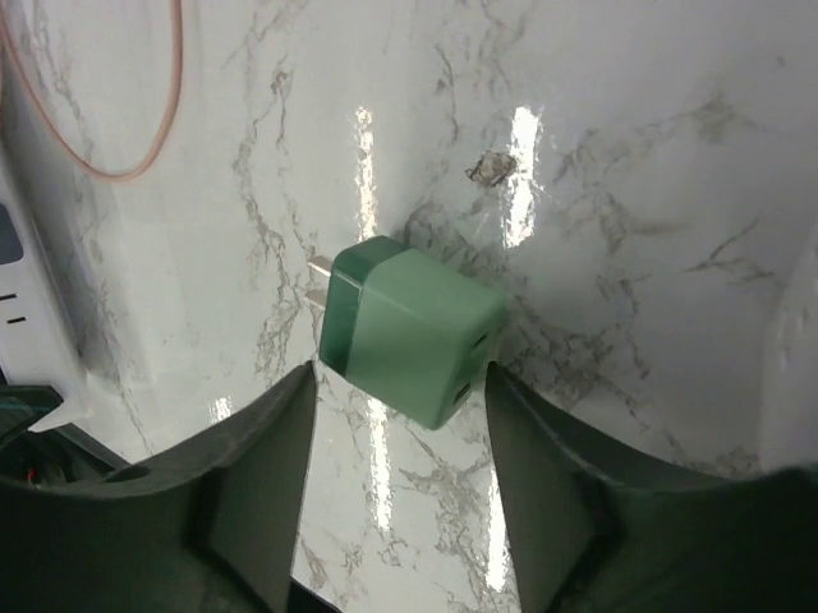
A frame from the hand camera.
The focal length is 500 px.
1. If the power strip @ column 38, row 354 were pushed straight toward the green plug, which way would it move from the camera's view, left or right?
A) left B) right
B)
2. Seen from the reverse side of a transparent slide of this photo, which side of the power strip is the green plug on: right or left?
A) left B) right
A)
3. In a depth visualization where nearer surfaces are drawn brighter, which would appear darker, the green plug or the power strip?
A) the green plug B) the power strip
B)
4. A list sorted from nearest to farthest from the camera puts the power strip before the green plug. Is that order wrong or correct?
A) wrong B) correct
A)
